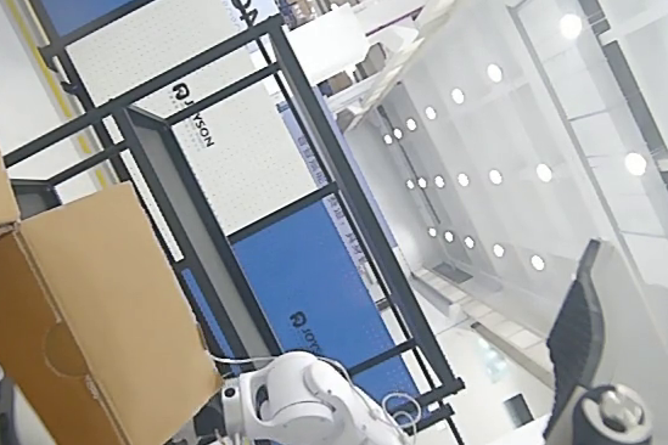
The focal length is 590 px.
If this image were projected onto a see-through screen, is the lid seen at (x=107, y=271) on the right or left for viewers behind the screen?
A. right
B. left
A
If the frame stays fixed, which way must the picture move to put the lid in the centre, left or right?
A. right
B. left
A
